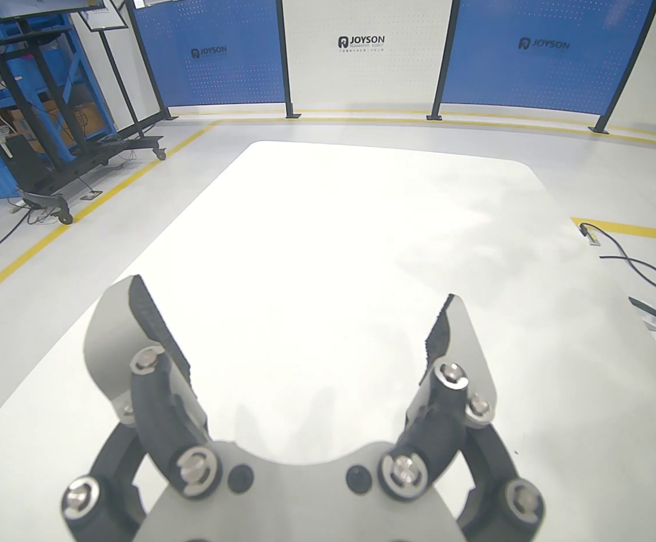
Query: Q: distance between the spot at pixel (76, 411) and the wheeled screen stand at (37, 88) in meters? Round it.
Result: Straight-line distance, the spot at pixel (76, 411) to the wheeled screen stand at (37, 88): 2.8 meters.
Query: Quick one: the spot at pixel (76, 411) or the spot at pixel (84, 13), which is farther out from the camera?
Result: Looking at the spot at pixel (84, 13) and the spot at pixel (76, 411), the one further back is the spot at pixel (84, 13).
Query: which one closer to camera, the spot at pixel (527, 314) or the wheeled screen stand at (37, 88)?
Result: The spot at pixel (527, 314) and the wheeled screen stand at (37, 88) differ in depth, and the closer of them is the spot at pixel (527, 314).
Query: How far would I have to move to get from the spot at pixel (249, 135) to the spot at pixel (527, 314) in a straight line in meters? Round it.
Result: The direct distance between the spot at pixel (249, 135) and the spot at pixel (527, 314) works out to 2.8 meters.
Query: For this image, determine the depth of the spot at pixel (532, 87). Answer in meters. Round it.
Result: The spot at pixel (532, 87) appears at a camera distance of 2.5 meters.
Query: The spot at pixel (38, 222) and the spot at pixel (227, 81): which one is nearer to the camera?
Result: Comparing the spot at pixel (38, 222) and the spot at pixel (227, 81), the smaller distance from the camera belongs to the spot at pixel (38, 222).
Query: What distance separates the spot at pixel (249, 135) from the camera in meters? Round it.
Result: The distance from the camera to the spot at pixel (249, 135) is 2.6 meters.
